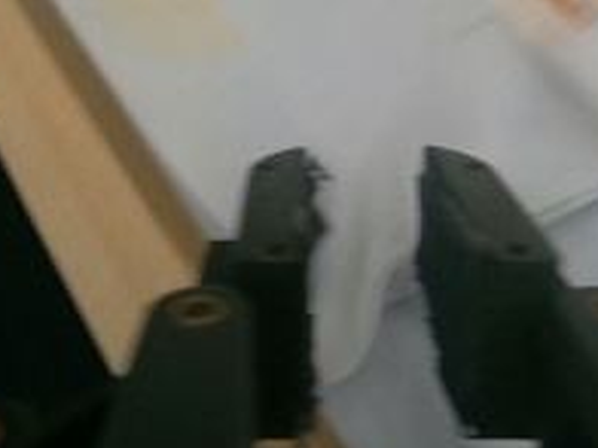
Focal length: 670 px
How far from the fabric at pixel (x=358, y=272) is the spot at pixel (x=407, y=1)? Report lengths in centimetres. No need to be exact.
6 cm
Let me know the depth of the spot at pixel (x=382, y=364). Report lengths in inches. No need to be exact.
4 in
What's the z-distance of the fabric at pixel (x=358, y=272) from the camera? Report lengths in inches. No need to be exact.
5 in
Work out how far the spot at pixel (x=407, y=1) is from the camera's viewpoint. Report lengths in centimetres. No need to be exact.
14 cm
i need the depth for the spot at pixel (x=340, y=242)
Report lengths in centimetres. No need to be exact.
12 cm
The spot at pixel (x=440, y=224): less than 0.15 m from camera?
yes
